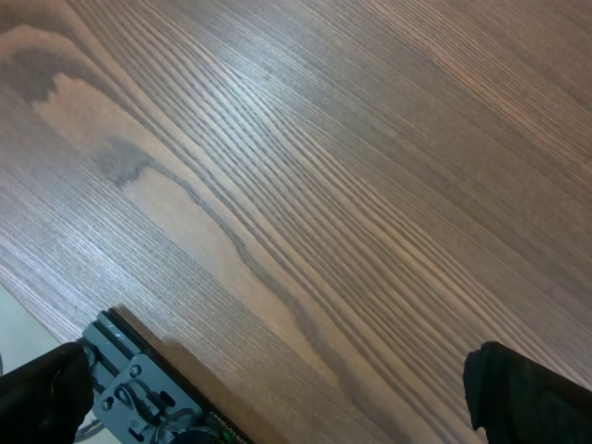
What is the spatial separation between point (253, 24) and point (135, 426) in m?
0.370

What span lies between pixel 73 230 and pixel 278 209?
19.2cm

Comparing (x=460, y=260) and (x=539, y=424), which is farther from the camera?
(x=460, y=260)

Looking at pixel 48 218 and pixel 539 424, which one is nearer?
pixel 539 424

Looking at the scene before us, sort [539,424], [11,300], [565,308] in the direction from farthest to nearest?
[11,300] → [565,308] → [539,424]

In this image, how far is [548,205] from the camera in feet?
1.123

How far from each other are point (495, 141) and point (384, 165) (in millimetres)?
97

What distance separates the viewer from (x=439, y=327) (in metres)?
0.340

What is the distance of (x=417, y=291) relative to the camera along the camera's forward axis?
0.343 meters

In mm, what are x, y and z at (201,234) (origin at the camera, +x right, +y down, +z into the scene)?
(-85, 12, 358)

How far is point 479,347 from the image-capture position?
337 millimetres

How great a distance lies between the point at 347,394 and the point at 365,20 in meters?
0.331

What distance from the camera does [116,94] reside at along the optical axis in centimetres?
37.3

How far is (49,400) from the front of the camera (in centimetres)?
7.9

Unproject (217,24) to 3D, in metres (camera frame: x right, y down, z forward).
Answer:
(-0.074, -0.185, 0.371)

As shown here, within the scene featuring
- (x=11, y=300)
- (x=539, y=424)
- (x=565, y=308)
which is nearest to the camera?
(x=539, y=424)

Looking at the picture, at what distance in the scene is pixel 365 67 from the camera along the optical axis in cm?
36.0

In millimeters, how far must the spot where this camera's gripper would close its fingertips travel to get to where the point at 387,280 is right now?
264

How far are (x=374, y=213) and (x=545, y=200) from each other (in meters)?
0.144

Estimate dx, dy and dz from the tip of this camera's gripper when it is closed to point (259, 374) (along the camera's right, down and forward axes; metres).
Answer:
(-0.029, 0.098, 0.251)

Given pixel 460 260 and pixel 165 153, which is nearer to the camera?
pixel 460 260

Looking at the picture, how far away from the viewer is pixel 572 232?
1.114 feet

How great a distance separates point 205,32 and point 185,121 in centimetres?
8.6

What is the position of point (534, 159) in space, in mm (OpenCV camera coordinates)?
(204, -53, 345)

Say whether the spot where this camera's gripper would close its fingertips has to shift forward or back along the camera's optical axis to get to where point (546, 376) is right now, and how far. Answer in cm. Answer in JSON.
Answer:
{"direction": "back", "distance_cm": 2.0}

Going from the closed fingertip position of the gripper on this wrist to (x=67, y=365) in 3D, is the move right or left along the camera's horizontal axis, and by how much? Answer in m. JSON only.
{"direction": "left", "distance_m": 0.046}

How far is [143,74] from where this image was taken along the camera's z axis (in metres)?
0.372
